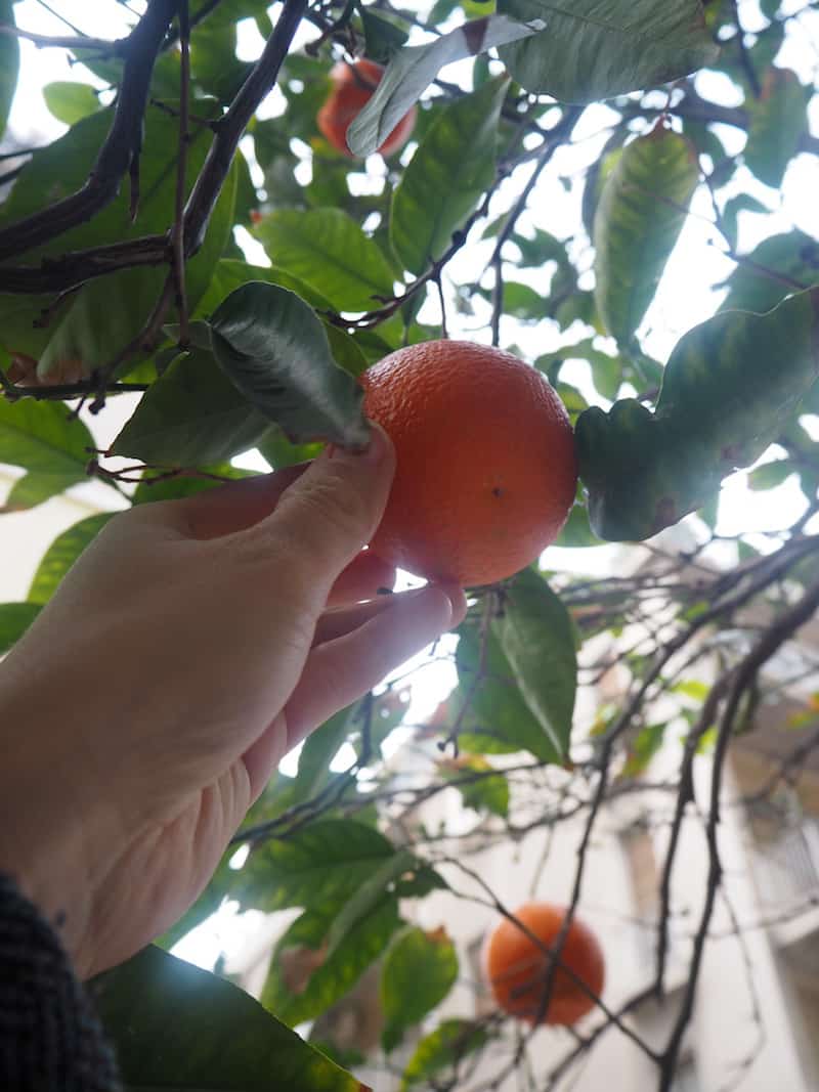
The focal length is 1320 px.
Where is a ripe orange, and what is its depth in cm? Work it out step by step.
Pixel: (471, 461)
Endpoints: (448, 341), (490, 581)
Size in the image = sqrt((490 - 448)**2 + (581 - 341)**2) = 244 px
Real size ~ 7.3 cm
Depth = focal length * real size / size in the image = 1320 * 7.3 / 244 = 39.5 cm
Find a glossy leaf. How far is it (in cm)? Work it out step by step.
Pixel: (640, 226)
Endpoints: (611, 333), (666, 130)
Size in the image = sqrt((666 - 611)**2 + (333 - 130)**2) = 210 px
Real size ~ 8.6 cm
Depth = focal length * real size / size in the image = 1320 * 8.6 / 210 = 54.1 cm
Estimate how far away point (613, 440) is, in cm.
38.9
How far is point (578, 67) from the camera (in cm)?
36.9
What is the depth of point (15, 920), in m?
0.276
